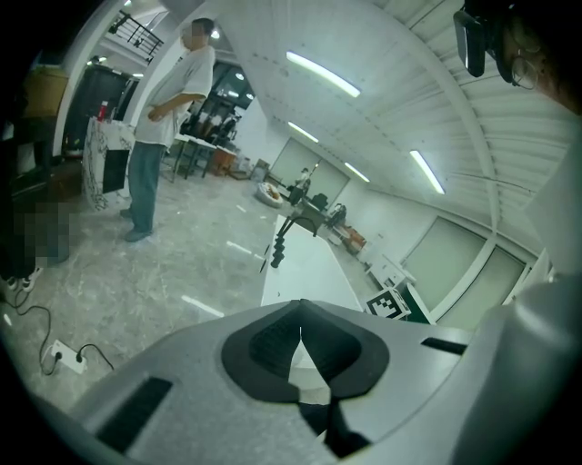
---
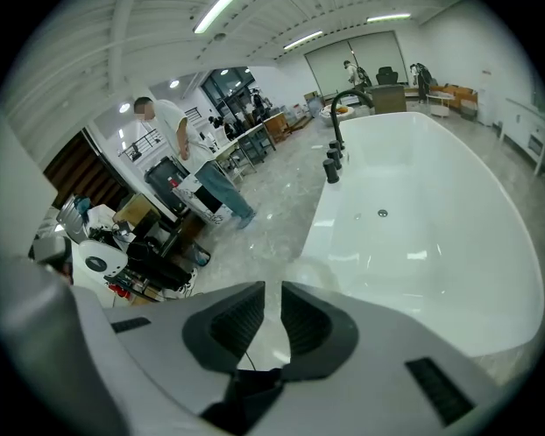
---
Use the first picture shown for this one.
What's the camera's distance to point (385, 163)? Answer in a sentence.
The camera is 3.26 metres from point (385, 163).

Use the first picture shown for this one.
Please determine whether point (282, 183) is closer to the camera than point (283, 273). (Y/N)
N

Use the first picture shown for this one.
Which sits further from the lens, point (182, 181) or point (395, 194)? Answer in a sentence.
Point (395, 194) is further.

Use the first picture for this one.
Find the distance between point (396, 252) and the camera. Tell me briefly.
3.40 metres, roughly.

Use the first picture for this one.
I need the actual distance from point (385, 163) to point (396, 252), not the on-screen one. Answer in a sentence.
It comes to 2.56 metres.

